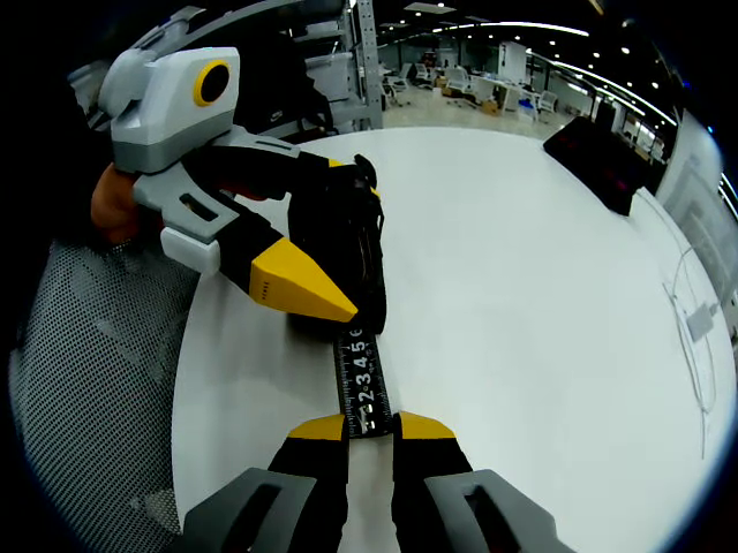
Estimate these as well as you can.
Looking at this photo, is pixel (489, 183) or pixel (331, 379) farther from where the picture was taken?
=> Pixel (489, 183) is deeper.
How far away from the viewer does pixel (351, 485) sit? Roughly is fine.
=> Somewhere near 100mm.
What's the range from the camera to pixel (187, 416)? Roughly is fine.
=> I'd estimate 122mm.
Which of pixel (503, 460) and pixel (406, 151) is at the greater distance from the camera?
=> Pixel (406, 151) is the more distant one.
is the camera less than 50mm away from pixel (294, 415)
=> no
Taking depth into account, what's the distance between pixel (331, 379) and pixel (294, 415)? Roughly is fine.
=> approx 32mm
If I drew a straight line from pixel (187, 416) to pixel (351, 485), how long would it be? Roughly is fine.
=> I'd say 125mm.
